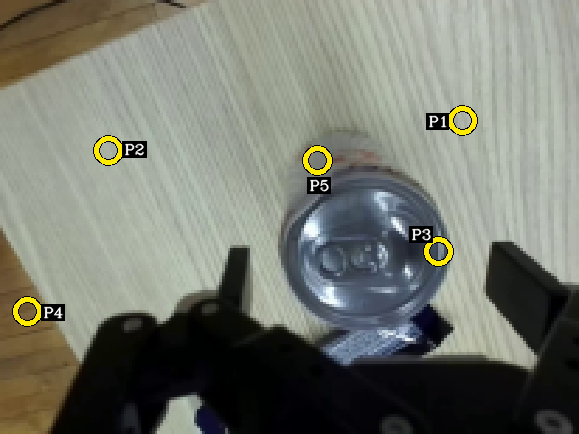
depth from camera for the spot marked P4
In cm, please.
110.5
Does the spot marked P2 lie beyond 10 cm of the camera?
Yes
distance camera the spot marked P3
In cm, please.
14.1
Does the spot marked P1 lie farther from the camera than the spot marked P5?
Yes
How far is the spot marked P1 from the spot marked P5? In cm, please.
9.6
